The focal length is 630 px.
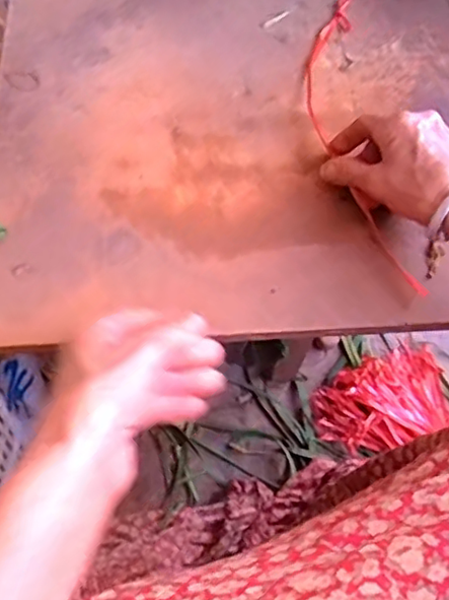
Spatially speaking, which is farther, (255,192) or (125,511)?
(125,511)

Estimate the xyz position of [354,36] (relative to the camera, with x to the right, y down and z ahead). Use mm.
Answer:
(129, -262, 629)

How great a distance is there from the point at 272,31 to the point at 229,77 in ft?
0.271

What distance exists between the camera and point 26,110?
22.07 inches

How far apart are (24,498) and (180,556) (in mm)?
484

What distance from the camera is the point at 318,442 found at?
80.4 centimetres

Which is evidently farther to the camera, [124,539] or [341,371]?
[341,371]

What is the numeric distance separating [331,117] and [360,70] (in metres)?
0.076

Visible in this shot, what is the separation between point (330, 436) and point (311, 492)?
0.273 feet

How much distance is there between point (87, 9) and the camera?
0.635m

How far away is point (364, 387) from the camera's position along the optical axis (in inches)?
30.97

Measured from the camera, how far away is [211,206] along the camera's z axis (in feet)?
1.667

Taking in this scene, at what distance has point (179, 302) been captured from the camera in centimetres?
45.8

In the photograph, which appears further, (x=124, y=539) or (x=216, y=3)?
(x=124, y=539)

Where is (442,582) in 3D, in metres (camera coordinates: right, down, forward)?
(0.104, 0.134, 0.304)

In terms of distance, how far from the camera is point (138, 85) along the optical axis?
58.2 cm

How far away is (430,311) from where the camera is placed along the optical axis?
0.462m

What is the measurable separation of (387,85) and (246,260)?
249mm

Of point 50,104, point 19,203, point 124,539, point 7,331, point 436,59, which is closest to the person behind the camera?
point 7,331

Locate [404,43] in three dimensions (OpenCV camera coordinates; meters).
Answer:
(0.179, -0.255, 0.630)

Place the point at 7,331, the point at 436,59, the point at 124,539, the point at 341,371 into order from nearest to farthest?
1. the point at 7,331
2. the point at 436,59
3. the point at 124,539
4. the point at 341,371

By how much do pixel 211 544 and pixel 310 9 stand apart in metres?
0.588

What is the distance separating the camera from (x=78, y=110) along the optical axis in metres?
0.560
